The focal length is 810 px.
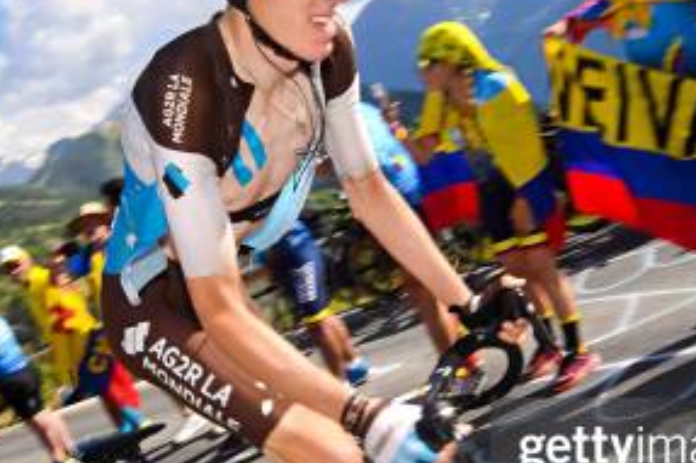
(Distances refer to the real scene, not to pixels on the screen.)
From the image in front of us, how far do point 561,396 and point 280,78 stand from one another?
3.17 meters

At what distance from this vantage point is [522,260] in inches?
216

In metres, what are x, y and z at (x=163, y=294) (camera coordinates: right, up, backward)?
(-0.58, -0.20, -2.57)

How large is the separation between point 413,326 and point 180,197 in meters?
7.69

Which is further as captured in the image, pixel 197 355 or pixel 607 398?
pixel 607 398

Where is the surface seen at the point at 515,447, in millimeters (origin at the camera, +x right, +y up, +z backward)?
(478, -617, -2264)

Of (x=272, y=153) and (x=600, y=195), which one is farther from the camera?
(x=600, y=195)

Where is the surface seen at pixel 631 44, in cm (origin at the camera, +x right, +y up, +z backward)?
(167, 109, -487)

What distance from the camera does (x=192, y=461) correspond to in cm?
676

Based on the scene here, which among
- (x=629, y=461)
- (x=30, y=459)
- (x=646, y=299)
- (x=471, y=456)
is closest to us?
(x=471, y=456)

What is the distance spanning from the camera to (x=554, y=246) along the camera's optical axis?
5495 mm

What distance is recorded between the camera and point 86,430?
446 inches

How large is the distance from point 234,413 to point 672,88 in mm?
3496

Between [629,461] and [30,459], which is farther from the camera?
[30,459]

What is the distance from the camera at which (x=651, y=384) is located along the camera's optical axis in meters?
4.58

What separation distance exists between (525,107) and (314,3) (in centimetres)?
325

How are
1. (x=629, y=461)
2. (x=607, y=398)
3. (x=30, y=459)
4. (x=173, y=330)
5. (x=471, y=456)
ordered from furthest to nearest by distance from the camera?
(x=30, y=459) > (x=607, y=398) > (x=629, y=461) > (x=173, y=330) > (x=471, y=456)

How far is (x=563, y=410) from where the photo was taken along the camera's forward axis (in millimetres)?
4625

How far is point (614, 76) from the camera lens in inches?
195

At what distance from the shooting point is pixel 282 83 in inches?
101

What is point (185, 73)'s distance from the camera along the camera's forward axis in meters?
2.32

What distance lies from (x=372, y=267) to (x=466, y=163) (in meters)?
5.98

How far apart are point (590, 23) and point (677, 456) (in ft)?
9.05
